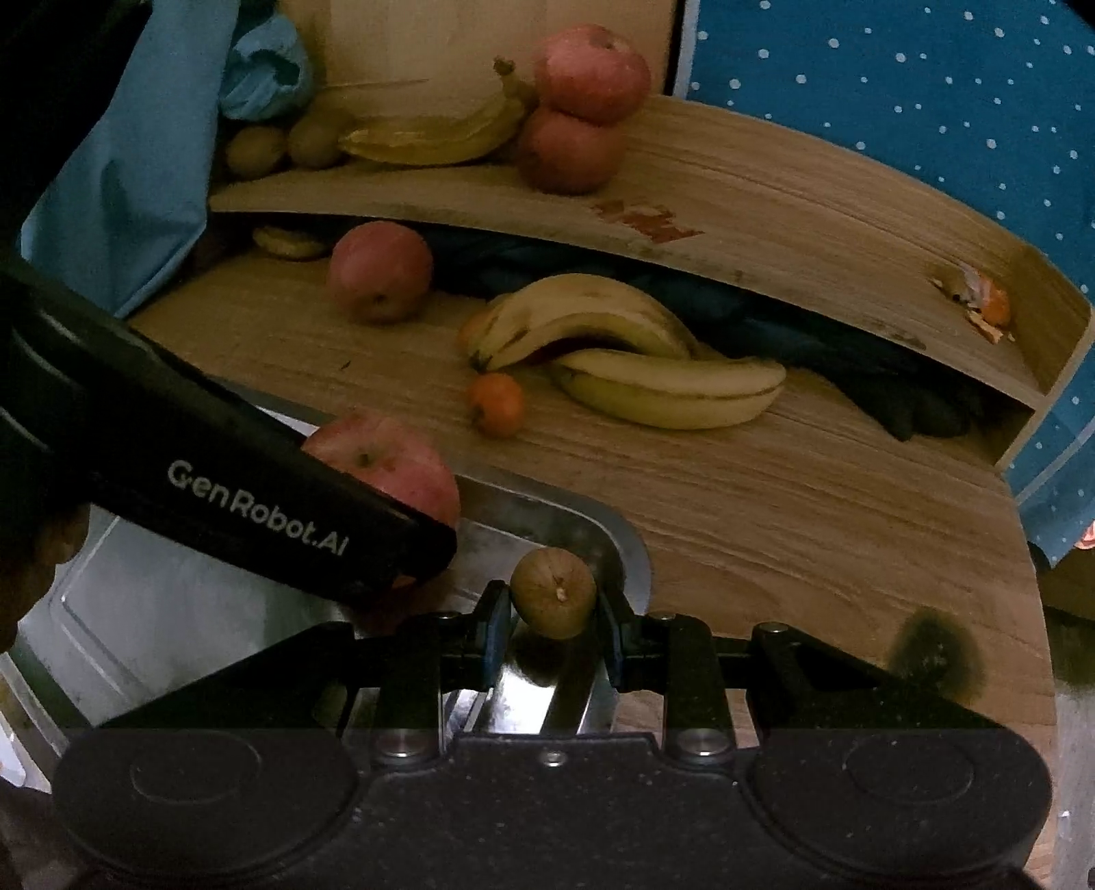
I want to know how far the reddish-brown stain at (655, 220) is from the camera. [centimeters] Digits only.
27.7
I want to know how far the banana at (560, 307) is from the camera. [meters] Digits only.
0.243
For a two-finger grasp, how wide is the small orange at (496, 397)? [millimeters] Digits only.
25
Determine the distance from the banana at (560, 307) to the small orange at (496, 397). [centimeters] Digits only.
5.7
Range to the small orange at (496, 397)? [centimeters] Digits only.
22.8
